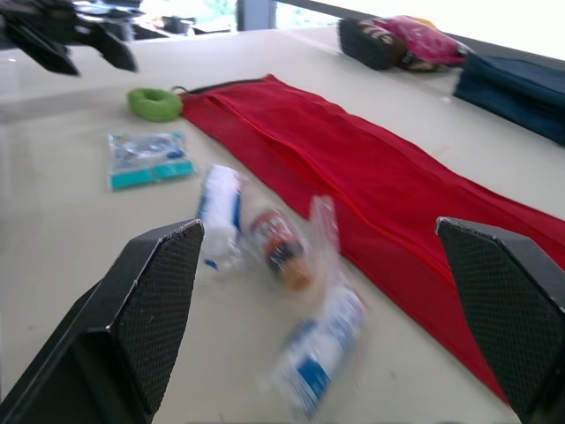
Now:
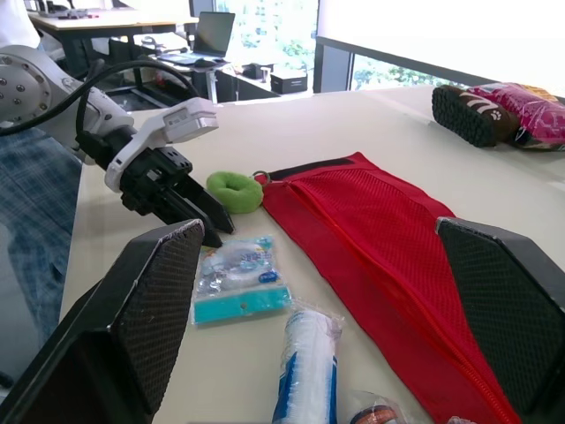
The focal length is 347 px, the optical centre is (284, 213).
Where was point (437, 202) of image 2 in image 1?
[333, 104]
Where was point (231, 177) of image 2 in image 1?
[150, 92]
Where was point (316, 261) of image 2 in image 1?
[229, 146]
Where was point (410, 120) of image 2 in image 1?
[319, 51]
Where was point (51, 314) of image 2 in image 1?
out of view
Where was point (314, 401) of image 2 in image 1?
[222, 215]
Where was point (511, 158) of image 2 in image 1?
[401, 77]
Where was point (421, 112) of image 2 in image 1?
[330, 45]
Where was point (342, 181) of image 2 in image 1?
[253, 91]
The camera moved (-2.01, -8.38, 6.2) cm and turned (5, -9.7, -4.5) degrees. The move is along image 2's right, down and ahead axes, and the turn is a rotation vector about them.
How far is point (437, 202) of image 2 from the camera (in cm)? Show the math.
Same point in image 1: (333, 104)
Lens distortion: small
Without the rotation = (333, 104) rotated by (-5, 9.7, 4.5) degrees = (401, 139)
Shift in y = 139 - 202 = -63 px
Pixels from centre = 139 - 213 = -74 px
Depth = (focal length * move down - pixels from centre * move ahead) / shift = (347 * (-8.38) - (-74) * 6.2) / (-63) = (-2907.86 - (-458.8)) / (-63) = -2449.06 / (-63) = 38.9 cm
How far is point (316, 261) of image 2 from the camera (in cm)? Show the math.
Same point in image 1: (229, 146)
Lens distortion: small
Without the rotation = (229, 146) rotated by (-5, 9.7, 4.5) degrees = (293, 176)
Shift in y = 176 - 261 = -85 px
Pixels from centre = 176 - 213 = -37 px
Depth = (focal length * move down - pixels from centre * move ahead) / shift = (347 * (-8.38) - (-37) * 6.2) / (-85) = (-2907.86 - (-229.4)) / (-85) = -2678.46 / (-85) = 31.5 cm
